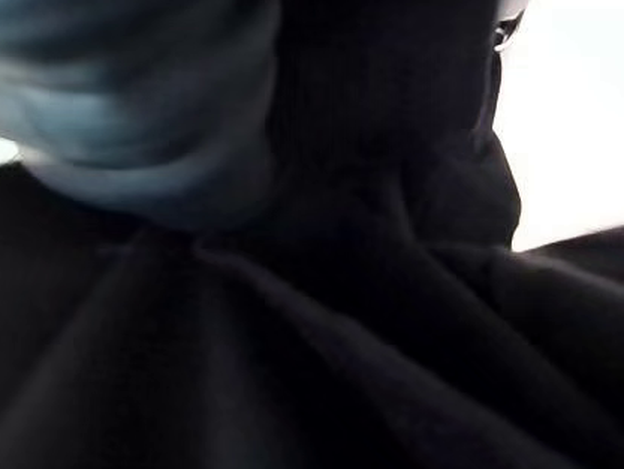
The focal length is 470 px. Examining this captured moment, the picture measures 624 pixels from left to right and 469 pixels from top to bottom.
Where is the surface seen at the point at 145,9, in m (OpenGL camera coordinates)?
(-0.019, 0.026, -0.057)

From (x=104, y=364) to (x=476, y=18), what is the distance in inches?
3.80

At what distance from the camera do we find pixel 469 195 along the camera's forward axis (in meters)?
0.110

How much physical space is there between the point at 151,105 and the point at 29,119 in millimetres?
20

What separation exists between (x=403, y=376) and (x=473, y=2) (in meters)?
0.076

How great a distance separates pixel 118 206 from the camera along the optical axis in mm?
83

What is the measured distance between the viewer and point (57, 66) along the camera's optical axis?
64mm

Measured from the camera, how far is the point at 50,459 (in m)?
0.068

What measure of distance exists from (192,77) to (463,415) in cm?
6.0

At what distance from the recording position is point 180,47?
0.063m

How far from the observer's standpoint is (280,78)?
3.14 inches

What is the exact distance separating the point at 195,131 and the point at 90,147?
0.68 inches

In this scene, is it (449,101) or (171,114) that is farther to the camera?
(449,101)

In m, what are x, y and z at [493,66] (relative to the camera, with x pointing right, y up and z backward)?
(0.041, 0.038, -0.105)

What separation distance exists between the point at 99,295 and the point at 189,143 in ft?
0.100

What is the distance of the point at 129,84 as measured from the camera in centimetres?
6.8

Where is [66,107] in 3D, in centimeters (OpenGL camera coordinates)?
(-3.6, 1.9, -7.2)

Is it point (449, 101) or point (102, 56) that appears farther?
point (449, 101)

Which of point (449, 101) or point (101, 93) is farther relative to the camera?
point (449, 101)

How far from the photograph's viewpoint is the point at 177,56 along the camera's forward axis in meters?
0.065

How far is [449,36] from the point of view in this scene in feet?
0.322
